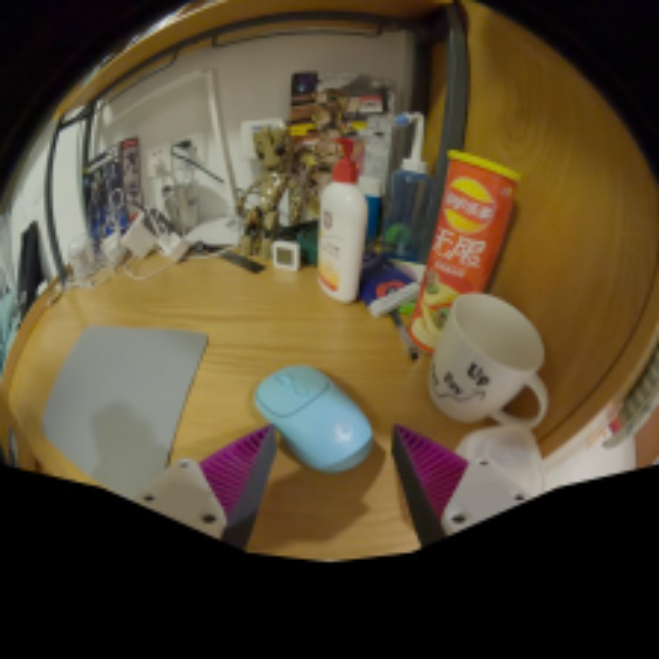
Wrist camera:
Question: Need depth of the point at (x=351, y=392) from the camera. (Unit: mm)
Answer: 236 millimetres.

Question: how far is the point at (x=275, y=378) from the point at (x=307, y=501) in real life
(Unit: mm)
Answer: 107 millimetres.

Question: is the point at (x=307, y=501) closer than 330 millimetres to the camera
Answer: Yes.

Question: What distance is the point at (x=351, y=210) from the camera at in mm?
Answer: 253 millimetres.

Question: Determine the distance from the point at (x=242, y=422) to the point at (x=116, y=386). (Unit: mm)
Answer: 167 millimetres.

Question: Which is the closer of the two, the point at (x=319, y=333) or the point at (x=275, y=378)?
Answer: The point at (x=275, y=378).

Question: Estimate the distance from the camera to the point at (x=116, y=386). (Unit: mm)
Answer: 207 millimetres.

